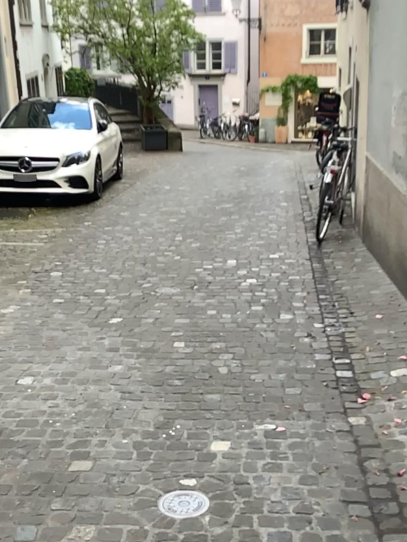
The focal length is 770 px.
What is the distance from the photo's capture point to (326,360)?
4.25 m

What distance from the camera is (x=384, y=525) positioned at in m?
2.70

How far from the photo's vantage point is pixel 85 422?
3568mm

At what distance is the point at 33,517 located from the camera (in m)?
2.77

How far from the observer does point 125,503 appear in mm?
2875

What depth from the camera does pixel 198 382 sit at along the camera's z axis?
4.01 meters

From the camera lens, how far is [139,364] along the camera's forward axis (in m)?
4.26

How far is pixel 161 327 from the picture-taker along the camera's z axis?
15.9 ft

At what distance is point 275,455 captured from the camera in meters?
3.23
